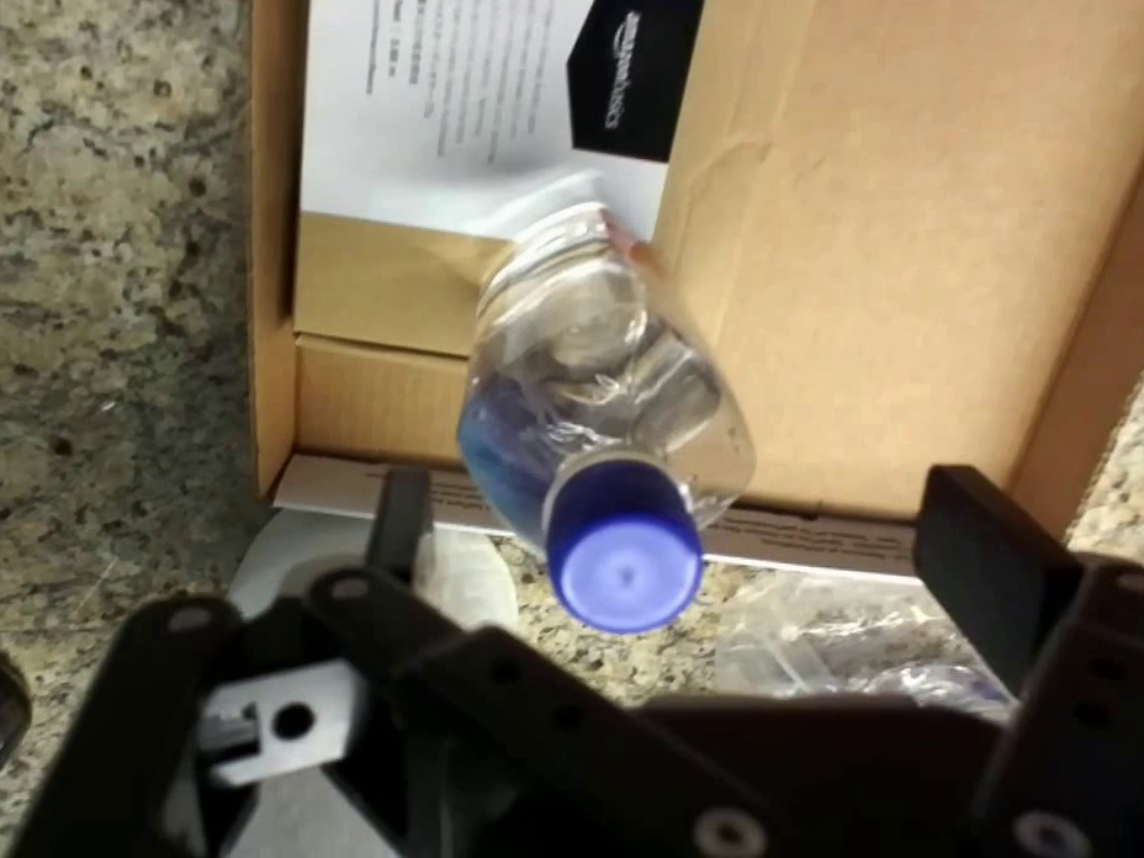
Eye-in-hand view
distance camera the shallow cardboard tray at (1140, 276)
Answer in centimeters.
33.4

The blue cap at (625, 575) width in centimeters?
2.9

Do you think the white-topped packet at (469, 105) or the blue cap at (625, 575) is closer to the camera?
blue cap

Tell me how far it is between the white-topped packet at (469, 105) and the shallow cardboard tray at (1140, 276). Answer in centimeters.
25.4

